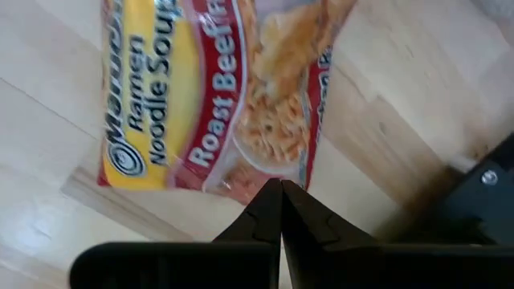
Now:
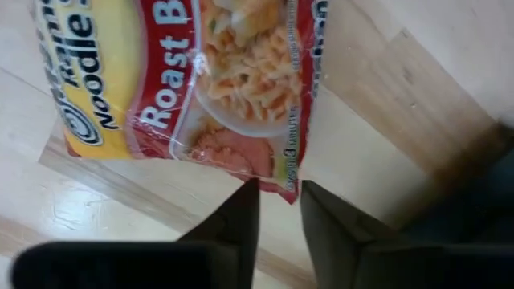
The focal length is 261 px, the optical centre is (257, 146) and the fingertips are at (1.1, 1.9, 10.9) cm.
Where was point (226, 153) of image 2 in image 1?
[250, 187]
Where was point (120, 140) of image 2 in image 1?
[163, 174]
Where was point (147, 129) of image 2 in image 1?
[192, 166]
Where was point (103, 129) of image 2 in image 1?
[150, 164]
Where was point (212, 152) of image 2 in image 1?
[240, 187]
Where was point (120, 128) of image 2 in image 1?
[167, 164]
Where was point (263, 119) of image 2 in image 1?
[281, 160]
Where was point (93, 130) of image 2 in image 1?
[140, 165]
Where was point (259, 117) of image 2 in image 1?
[278, 158]
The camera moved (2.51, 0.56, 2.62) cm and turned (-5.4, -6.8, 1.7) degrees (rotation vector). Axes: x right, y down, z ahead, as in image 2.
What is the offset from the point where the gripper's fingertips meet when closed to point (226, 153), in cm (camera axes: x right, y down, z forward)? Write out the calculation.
In image 1: (250, 187)
Lens distortion: small
Without the rotation = (250, 187) rotated by (5.4, 6.8, -1.7) degrees = (282, 162)
Shift in x = 282 - 226 = 56 px
Pixels from centre = 282 - 257 = 25 px
Depth = (focal length * move right - pixels from centre * move ahead) / shift = (261 * 2.51 - 25 * 2.62) / 56 = (655.11 - 65.5) / 56 = 589.61 / 56 = 10.5 cm
Right of the camera = (x - centre x) * depth / focal length = (226 - 257) * 10.5 / 261 = -1.2 cm
Down from the camera = (y - centre y) * depth / focal length = (153 - 146) * 10.5 / 261 = 0.3 cm
From the fingertips = (right, down, depth) - fingertips = (-1.2, 0.3, 10.5) - (1.1, 1.9, 10.9) = (-2.3, -1.6, -0.4) cm
Would closing now pinch that exact spot? maybe
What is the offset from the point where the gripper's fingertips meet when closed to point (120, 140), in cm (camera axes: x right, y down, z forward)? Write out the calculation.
In image 1: (163, 174)
Lens distortion: small
Without the rotation = (163, 174) rotated by (5.4, 6.8, -1.7) degrees = (198, 151)
Shift in x = 198 - 120 = 78 px
Pixels from centre = 198 - 257 = -59 px
Depth = (focal length * move right - pixels from centre * move ahead) / shift = (261 * 2.51 - (-59) * 2.62) / 78 = (655.11 - (-154.58)) / 78 = 809.69 / 78 = 10.4 cm
Right of the camera = (x - centre x) * depth / focal length = (120 - 257) * 10.4 / 261 = -5.5 cm
Down from the camera = (y - centre y) * depth / focal length = (140 - 146) * 10.4 / 261 = -0.2 cm
From the fingertips = (right, down, depth) - fingertips = (-5.5, -0.2, 10.4) - (1.1, 1.9, 10.9) = (-6.6, -2.1, -0.5) cm
Would closing now pinch that exact spot? no
